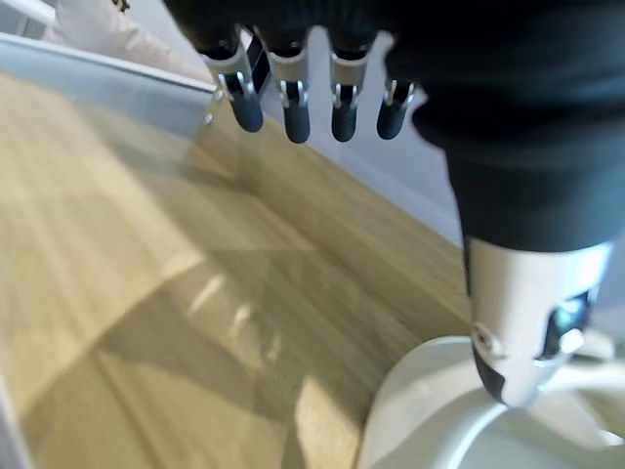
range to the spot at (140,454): 4.4 in
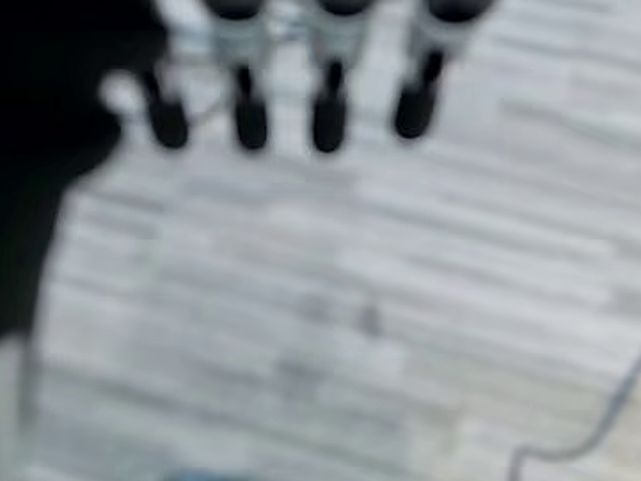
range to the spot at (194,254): 27.3 in
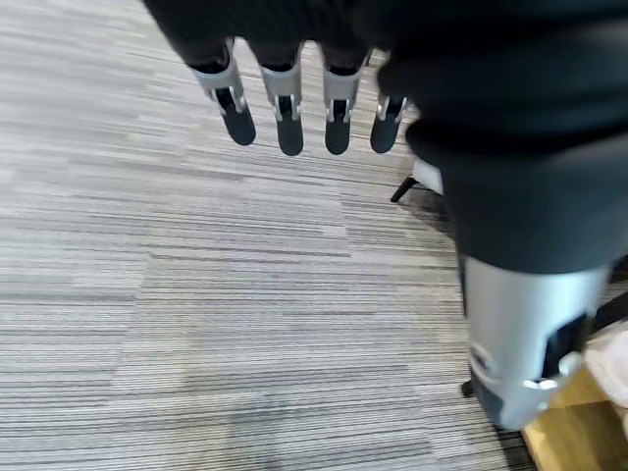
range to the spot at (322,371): 25.5 in
